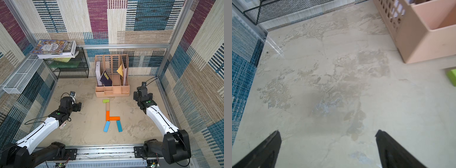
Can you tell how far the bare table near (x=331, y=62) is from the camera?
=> 285 mm
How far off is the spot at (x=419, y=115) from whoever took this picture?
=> 212 mm
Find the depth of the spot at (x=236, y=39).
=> 313 mm
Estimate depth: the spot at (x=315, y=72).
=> 280 mm
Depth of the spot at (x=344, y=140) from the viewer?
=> 208 mm
